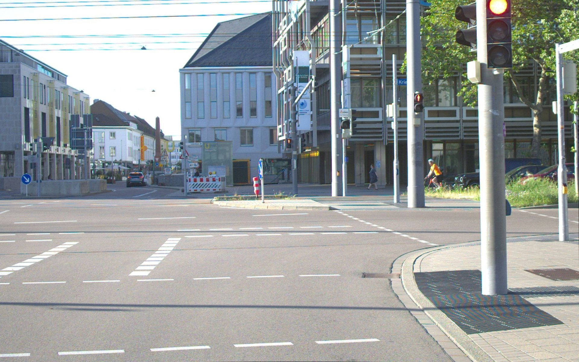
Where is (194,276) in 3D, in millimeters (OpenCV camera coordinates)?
(-1229, 1303, 13666)

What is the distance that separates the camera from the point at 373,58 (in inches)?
2622

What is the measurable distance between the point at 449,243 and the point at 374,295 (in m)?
7.49

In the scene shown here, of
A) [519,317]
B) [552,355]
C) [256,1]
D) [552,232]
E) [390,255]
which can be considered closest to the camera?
[552,355]

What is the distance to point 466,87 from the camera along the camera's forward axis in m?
67.4

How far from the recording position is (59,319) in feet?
32.4

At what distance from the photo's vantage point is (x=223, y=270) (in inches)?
564

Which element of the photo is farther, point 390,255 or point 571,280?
point 390,255

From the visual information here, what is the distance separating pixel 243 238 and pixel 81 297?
9.03m

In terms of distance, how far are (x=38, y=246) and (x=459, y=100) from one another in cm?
5168

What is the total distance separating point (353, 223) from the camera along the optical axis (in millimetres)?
24142

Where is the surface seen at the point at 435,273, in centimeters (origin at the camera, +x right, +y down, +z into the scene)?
(198, 128, 1385)

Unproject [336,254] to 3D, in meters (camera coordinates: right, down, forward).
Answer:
(0.79, 1.24, 16.62)

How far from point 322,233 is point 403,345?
41.2 ft

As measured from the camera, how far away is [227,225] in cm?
2380

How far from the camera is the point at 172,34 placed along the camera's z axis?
3415 centimetres

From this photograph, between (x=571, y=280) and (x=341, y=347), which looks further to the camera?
(x=571, y=280)

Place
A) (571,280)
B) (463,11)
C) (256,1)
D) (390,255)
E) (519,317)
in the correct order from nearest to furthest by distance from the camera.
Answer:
(519,317) → (571,280) → (390,255) → (256,1) → (463,11)

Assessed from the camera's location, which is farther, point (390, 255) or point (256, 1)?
point (256, 1)

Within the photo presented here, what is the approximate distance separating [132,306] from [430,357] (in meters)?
3.83

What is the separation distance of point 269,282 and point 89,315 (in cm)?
328

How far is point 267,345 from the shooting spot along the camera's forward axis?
8.63 meters

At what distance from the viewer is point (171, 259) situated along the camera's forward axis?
15.8 m
